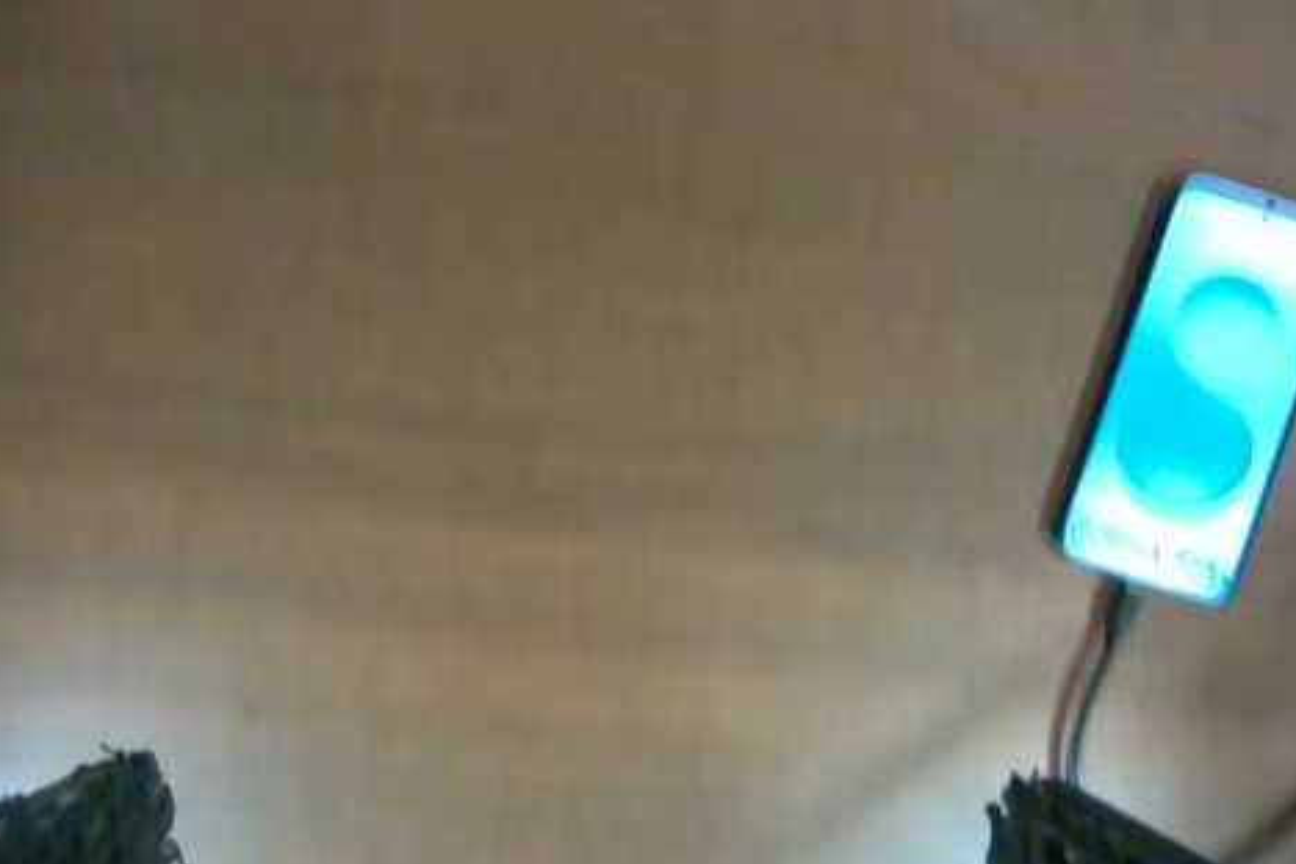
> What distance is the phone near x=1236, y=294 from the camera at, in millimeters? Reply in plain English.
The distance from the camera to the phone near x=1236, y=294 is 359 mm.
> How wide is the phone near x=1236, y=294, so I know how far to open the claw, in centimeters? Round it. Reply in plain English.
The real width of the phone near x=1236, y=294 is roughly 8 cm.
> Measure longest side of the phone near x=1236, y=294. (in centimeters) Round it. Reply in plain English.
Measured along its longest side, the phone near x=1236, y=294 is about 17 cm.
